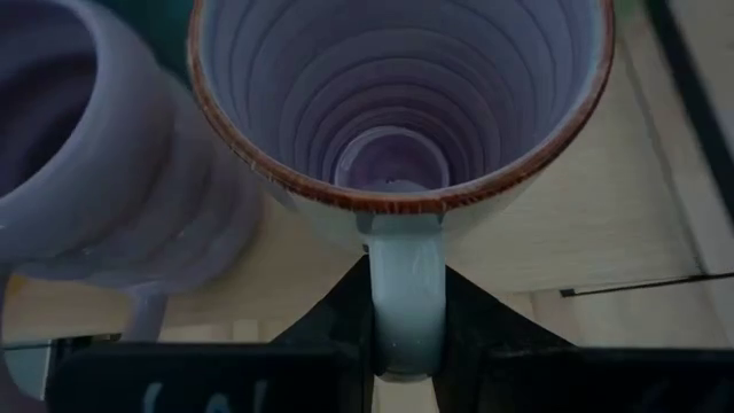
**Question:** Is the point at [210, 173] further away from the camera than the ribbed purple mug seen at [93, 172]? Yes or no?
**Answer:** yes

**Question:** In three-dimensional space, how far apart are the ribbed purple mug seen at [93, 172] and the point at [660, 360] in centimeters?
**Answer:** Estimated: 11.8 centimeters.

**Question:** What's the length of the vector from the point at [671, 95] to the point at [210, 173] in centimeters?
**Answer:** Straight line: 20.8 centimeters.

